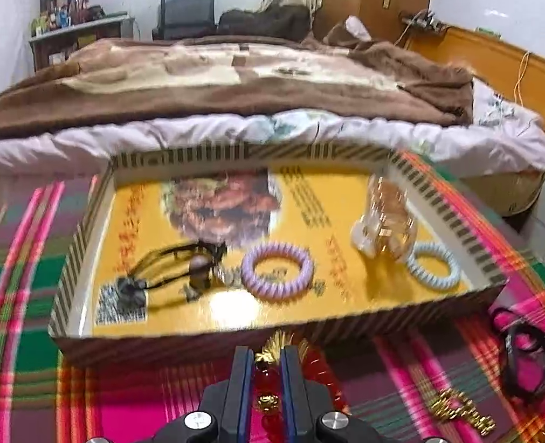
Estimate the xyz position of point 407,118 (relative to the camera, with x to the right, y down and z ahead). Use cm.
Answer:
(36.9, -29.3, 83.3)

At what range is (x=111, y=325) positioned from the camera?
193mm

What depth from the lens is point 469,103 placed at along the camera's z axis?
3.459 ft

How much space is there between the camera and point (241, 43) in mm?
1752

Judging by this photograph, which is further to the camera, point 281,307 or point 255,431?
point 281,307

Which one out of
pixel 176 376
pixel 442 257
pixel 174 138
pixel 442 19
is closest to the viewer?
pixel 176 376

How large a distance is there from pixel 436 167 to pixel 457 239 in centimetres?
21.0

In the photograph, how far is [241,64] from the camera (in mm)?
1133

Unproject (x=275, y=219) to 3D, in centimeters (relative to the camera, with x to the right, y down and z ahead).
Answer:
(0.3, -0.2, 29.5)

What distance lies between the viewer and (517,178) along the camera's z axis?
838mm

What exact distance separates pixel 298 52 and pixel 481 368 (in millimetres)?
1726

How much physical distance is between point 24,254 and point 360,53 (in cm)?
174.6

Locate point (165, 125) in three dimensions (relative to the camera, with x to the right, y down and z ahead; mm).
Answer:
(-204, -191, 604)

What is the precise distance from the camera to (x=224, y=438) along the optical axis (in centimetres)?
6.7

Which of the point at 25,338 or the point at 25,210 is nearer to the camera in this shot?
the point at 25,338

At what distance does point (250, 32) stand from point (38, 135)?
200.5cm

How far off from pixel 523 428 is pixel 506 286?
0.483 feet

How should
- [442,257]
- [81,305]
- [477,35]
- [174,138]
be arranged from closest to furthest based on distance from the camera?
1. [81,305]
2. [442,257]
3. [174,138]
4. [477,35]

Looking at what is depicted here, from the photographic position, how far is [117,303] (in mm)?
208

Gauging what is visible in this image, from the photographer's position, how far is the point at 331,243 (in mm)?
276

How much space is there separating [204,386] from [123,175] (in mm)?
249

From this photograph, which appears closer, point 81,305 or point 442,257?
point 81,305

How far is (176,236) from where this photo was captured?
0.268m
